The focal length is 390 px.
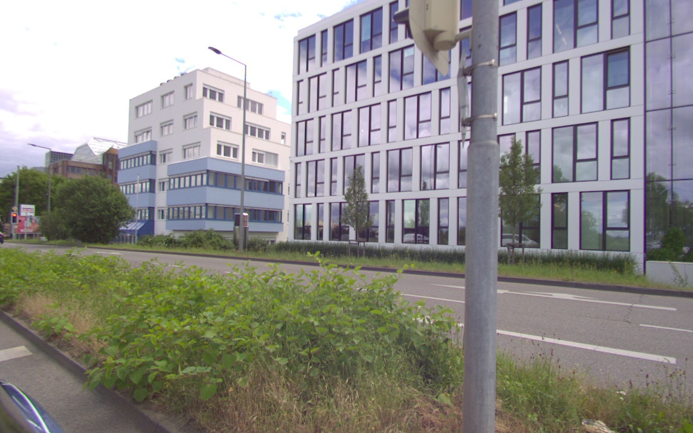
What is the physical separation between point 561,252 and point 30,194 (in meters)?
93.6

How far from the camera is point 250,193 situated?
4838 centimetres

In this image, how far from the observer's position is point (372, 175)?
29303 millimetres

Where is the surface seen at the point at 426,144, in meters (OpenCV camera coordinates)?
(5.34, -4.67, 26.21)

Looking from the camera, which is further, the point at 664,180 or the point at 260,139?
the point at 260,139

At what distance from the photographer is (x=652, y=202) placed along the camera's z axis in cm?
2161

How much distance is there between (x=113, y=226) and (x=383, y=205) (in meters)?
23.5

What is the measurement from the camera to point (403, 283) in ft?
35.4

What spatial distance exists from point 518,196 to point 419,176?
9.75 m

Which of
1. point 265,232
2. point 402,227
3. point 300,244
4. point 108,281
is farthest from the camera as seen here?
point 265,232

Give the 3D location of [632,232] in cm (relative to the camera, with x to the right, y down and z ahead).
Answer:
(1385, 77, 1893)

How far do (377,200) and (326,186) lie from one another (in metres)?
5.11

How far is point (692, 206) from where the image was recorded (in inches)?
814

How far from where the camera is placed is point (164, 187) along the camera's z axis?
170 feet

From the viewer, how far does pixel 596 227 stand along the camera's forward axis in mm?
20105

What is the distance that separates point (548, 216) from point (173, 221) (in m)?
41.7

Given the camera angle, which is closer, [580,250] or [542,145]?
[580,250]

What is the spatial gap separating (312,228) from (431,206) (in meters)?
10.9

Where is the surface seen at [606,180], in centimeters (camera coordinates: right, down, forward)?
(1312, -175, 1973)

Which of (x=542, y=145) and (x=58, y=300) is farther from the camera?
(x=542, y=145)

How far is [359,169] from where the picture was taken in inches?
960

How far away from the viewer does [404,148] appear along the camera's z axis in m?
27.4

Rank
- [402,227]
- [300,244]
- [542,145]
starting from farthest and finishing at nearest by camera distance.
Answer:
[300,244] → [402,227] → [542,145]
